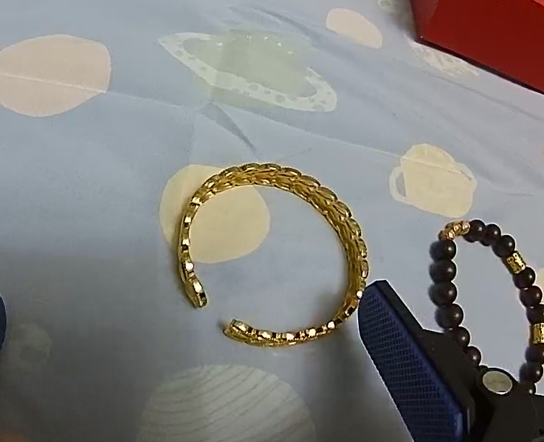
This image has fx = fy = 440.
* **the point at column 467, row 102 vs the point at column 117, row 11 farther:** the point at column 467, row 102
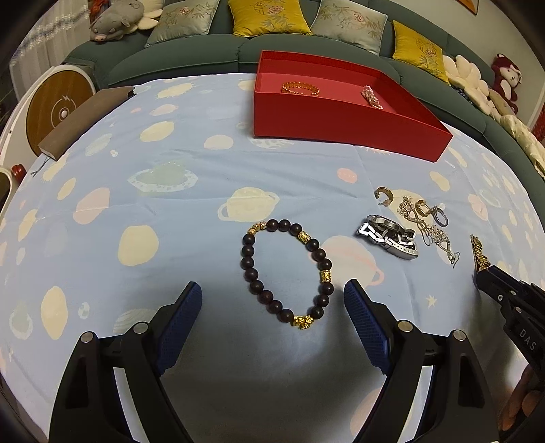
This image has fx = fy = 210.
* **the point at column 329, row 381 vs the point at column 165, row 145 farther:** the point at column 165, row 145
